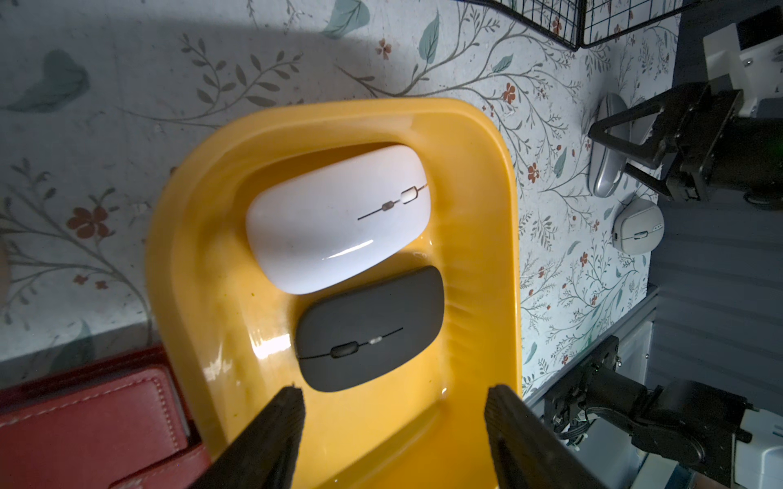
What size is the flat matte black mouse at (368, 327) along its longest edge?
0.102 m
What's the distance from my viewpoint to the flat glossy white mouse at (335, 220)?
0.137 m
Can you tell whether the flat matte black mouse at (368, 327) is broader than 0.11 m?
No
The flat glossy white mouse at (335, 220) and the flat matte black mouse at (368, 327): distance?
0.061 m
